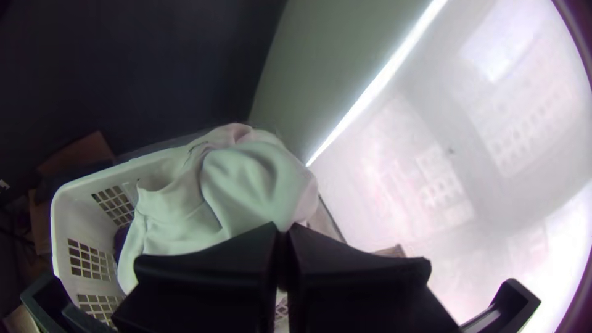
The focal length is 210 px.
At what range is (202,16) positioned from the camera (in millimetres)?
635

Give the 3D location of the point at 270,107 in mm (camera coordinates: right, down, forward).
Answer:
(-60, -344, 1128)

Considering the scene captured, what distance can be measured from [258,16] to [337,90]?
49.8 centimetres

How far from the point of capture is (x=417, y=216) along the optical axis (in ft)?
1.690

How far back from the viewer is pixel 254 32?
2.711 feet

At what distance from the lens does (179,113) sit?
3.474ft

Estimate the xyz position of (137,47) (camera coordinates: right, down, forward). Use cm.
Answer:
(-56.8, -48.4, 59.0)

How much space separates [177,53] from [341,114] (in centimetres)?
72.2

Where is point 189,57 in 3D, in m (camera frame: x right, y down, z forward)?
(-0.406, -0.502, 0.782)

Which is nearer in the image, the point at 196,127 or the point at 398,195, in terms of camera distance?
the point at 398,195

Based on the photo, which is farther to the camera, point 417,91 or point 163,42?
point 163,42

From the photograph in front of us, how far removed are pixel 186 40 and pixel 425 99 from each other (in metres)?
0.877

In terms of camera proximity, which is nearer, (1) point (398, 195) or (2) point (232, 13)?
(1) point (398, 195)

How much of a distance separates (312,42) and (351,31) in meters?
0.200

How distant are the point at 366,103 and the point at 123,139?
1217 mm

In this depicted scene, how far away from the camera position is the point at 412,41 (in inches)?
15.12

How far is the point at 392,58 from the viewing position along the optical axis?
457mm

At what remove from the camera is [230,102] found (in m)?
1.205

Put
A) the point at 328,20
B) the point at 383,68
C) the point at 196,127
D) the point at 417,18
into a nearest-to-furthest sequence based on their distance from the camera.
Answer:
the point at 417,18 < the point at 383,68 < the point at 328,20 < the point at 196,127

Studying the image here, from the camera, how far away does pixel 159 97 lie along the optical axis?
880 millimetres

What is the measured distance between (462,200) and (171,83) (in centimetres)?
118.6

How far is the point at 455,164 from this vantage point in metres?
0.385

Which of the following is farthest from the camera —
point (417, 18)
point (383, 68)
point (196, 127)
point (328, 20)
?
point (196, 127)
